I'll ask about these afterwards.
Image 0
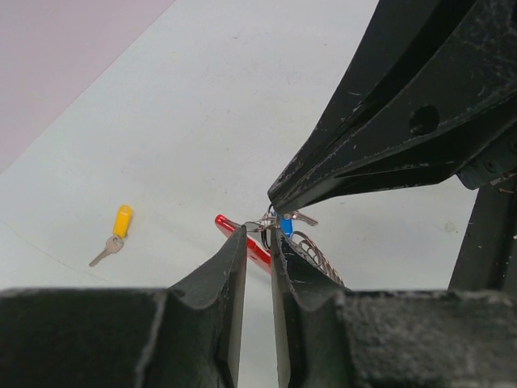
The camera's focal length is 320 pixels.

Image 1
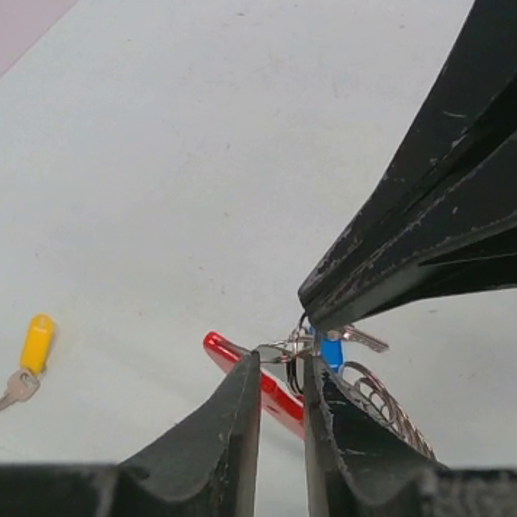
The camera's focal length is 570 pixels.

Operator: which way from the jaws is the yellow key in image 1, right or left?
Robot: left
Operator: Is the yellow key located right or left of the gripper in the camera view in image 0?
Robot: left
